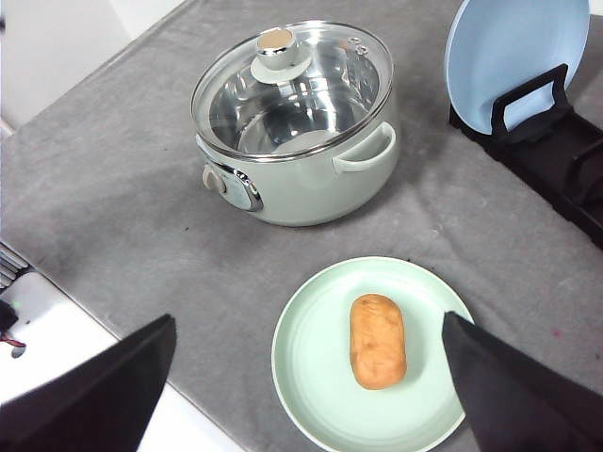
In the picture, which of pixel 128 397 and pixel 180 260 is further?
pixel 180 260

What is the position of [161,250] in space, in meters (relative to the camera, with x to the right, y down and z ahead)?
(-0.196, 0.034, 0.566)

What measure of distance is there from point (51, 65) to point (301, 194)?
1354mm

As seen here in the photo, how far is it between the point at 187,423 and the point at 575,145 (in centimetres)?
54.2

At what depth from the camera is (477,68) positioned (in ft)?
1.68

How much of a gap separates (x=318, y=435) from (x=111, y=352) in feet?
1.09

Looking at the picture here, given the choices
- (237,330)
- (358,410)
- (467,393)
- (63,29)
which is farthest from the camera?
(63,29)

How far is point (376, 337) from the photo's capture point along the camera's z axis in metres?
0.39

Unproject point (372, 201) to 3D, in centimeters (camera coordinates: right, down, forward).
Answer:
(8.0, -3.0, 54.2)

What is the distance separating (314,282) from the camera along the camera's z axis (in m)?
0.47

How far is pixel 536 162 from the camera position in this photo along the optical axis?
51.5 centimetres

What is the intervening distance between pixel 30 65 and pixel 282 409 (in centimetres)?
144.3

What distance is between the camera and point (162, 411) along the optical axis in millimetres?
442

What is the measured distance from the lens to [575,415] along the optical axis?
0.07 m

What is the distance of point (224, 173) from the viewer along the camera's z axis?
1.533 ft

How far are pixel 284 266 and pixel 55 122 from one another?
0.57m

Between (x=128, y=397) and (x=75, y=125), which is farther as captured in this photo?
(x=75, y=125)

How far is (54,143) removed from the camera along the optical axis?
75.4cm

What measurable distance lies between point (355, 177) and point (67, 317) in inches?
15.56

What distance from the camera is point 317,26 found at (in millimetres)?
530

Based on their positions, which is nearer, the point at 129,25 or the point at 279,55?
the point at 279,55

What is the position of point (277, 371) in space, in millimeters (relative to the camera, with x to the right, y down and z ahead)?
(-32, 144, 419)

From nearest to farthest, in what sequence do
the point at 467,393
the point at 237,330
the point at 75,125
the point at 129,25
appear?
the point at 467,393 < the point at 237,330 < the point at 75,125 < the point at 129,25
